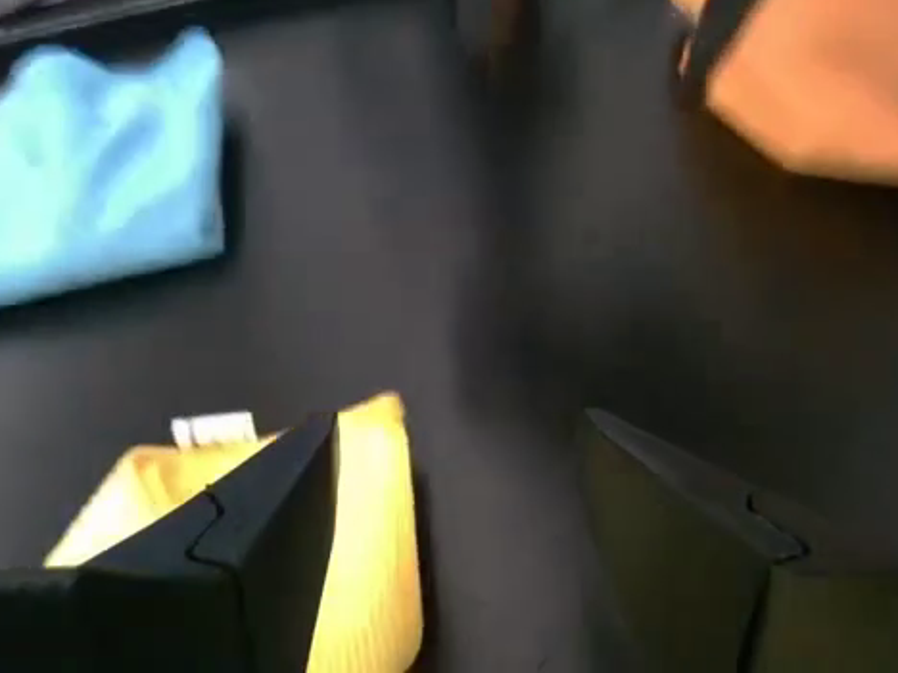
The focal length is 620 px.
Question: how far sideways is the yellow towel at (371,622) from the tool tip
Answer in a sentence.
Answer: The left-right offset of the yellow towel with respect to the end effector is 17 millimeters to the left.

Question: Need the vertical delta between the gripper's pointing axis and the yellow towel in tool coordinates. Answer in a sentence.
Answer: The vertical component of the yellow towel's offset from the gripper axis, in the wrist image, is 46 millimeters down.

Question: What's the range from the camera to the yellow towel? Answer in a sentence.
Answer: The camera sees the yellow towel at a depth of 130 millimeters.

